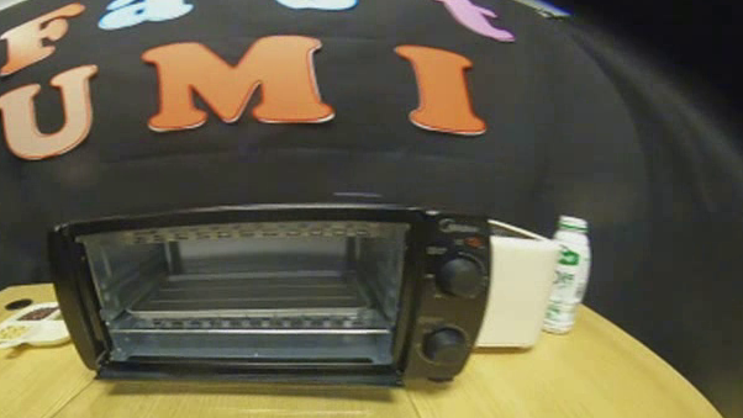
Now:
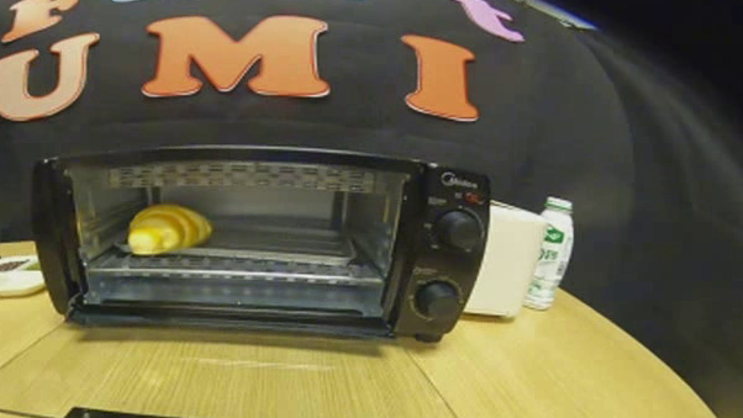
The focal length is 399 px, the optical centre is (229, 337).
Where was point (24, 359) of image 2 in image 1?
[60, 415]
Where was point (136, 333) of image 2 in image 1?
[161, 385]
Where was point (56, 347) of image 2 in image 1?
[87, 401]
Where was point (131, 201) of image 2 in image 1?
[148, 257]
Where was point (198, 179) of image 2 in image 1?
[208, 233]
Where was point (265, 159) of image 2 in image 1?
[266, 221]
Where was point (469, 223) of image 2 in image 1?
[471, 270]
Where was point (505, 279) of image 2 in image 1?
[518, 310]
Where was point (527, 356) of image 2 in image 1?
[541, 386]
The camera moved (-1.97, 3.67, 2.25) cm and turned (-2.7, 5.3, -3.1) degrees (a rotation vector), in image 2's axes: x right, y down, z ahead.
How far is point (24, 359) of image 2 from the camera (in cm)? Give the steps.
Same point in image 1: (60, 415)
Lens distortion: too large to triangulate
Depth by eye ≈ 32.3 cm
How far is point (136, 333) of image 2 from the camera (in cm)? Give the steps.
Same point in image 1: (161, 385)
Lens distortion: too large to triangulate
Depth by eye ≈ 36.5 cm
